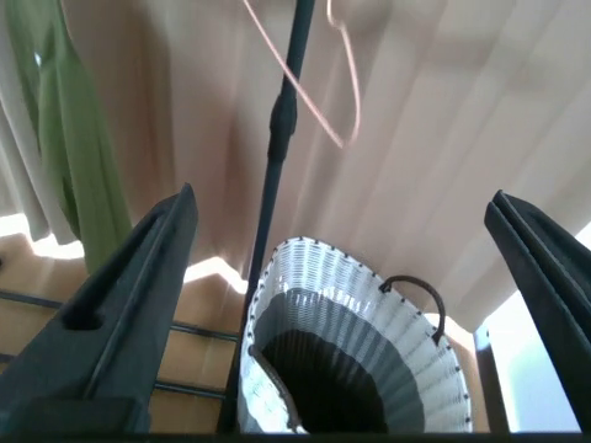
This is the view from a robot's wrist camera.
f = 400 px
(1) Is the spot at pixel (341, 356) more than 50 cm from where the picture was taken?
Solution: yes
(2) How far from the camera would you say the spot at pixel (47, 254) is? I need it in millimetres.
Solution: 1088 mm
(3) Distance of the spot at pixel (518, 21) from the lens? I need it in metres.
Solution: 0.619 m
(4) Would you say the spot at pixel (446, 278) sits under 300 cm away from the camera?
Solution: yes
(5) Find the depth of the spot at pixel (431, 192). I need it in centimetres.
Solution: 91.4 cm
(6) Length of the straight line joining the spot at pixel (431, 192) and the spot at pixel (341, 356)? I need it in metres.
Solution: 0.443 m
